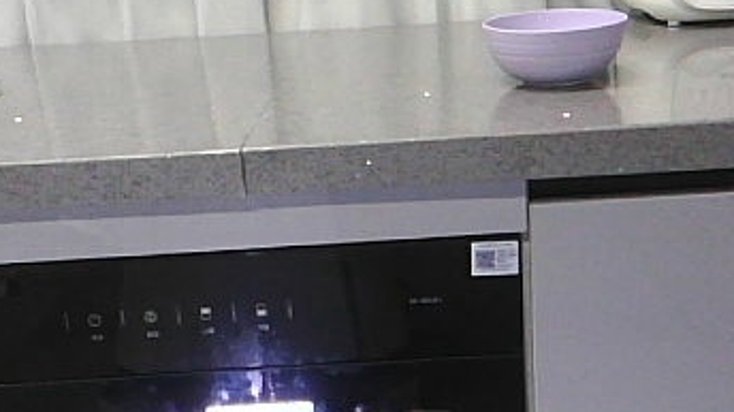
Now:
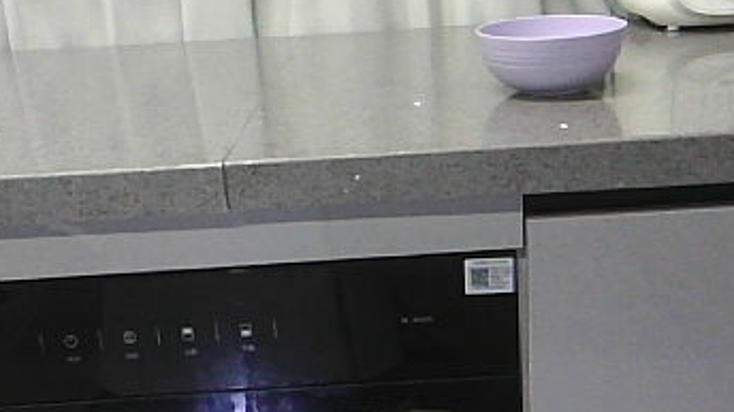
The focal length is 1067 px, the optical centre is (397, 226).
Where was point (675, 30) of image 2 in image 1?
[676, 25]
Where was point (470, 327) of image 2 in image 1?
[476, 308]
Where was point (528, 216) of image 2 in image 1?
[531, 201]
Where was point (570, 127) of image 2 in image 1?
[573, 115]
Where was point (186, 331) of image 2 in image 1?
[204, 311]
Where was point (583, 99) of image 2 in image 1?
[585, 89]
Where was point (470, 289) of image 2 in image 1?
[476, 271]
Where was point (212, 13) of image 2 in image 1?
[226, 9]
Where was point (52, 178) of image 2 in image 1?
[77, 163]
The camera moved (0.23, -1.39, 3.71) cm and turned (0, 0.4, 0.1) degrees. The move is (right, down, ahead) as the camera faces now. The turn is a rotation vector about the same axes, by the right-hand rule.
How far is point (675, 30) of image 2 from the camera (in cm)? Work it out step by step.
In image 1: (676, 25)
Lens distortion: small
With the camera's turn undone = (676, 25) rotated by (0, -0.4, -0.1) degrees = (668, 25)
Parallax in x = 668 − 675 = -7 px, too small to triangulate
Depth ≈ 124.2 cm
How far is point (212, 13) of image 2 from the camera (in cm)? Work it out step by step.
In image 1: (226, 9)
Lens distortion: small
With the camera's turn undone = (226, 9) rotated by (0, -0.4, -0.1) degrees = (218, 9)
Parallax in x = 218 − 212 = 6 px, too small to triangulate
Depth ≈ 141.1 cm
